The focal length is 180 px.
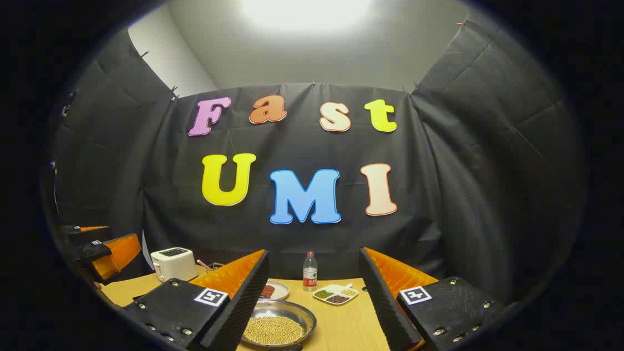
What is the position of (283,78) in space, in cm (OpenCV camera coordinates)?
(-44.8, -172.8, 236.9)

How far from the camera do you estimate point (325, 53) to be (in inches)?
75.13

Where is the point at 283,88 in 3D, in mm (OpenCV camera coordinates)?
(-201, -705, 1121)

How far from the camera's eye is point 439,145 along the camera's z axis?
0.803 meters

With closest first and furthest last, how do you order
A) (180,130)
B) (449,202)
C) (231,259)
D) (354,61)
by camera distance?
1. (449,202)
2. (231,259)
3. (180,130)
4. (354,61)

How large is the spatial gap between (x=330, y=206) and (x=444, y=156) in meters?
0.696

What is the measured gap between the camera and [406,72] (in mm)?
2022

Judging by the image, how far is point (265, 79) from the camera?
2.379 m

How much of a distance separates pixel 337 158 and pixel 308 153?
6.21 inches

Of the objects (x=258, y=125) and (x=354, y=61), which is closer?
(x=258, y=125)

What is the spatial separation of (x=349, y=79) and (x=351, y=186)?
236.0 cm

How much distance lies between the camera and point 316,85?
44.77 inches

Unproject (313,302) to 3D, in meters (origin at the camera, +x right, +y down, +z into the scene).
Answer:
(0.005, 0.560, 0.527)

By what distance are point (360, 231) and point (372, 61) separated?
8.395ft

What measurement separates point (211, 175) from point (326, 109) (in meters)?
0.833

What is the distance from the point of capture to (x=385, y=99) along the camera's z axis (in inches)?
42.74

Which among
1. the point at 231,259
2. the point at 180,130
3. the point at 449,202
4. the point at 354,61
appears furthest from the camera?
the point at 354,61

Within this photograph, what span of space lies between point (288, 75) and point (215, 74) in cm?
122.8

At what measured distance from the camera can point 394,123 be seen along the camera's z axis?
3.308 ft

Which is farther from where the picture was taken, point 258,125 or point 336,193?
point 258,125

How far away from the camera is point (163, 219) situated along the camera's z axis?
749mm

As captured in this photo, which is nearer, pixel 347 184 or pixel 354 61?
pixel 347 184

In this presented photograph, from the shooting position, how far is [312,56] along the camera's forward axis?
1.974 meters
